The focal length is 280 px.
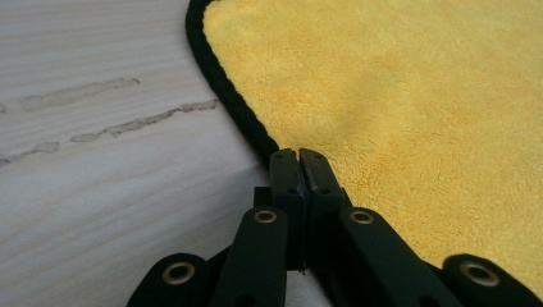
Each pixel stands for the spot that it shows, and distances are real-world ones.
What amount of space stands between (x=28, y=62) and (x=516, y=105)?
272 millimetres

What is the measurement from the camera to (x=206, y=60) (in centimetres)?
14.4

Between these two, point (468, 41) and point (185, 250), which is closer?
point (185, 250)

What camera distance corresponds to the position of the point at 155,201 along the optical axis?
10.4cm

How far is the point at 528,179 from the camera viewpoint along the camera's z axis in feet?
0.484

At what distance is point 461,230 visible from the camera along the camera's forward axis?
12.4cm

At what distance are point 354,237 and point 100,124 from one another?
0.358ft

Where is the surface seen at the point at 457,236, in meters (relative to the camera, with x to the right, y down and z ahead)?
(0.082, 0.036, 0.122)

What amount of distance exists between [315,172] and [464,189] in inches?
3.79

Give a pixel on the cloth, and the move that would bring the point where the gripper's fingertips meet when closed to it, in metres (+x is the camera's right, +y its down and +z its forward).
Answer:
(415,96), offset (0.075, -0.041, 0.050)

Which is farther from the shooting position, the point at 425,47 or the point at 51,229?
the point at 425,47

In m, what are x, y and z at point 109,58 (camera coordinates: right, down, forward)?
(-0.079, -0.046, 0.134)

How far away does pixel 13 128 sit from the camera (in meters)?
0.108

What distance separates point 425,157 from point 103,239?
14.6 centimetres

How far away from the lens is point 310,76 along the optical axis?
15.4 centimetres

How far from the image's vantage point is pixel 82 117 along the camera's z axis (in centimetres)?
11.6

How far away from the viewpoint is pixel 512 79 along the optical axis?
189mm

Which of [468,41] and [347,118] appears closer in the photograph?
[347,118]
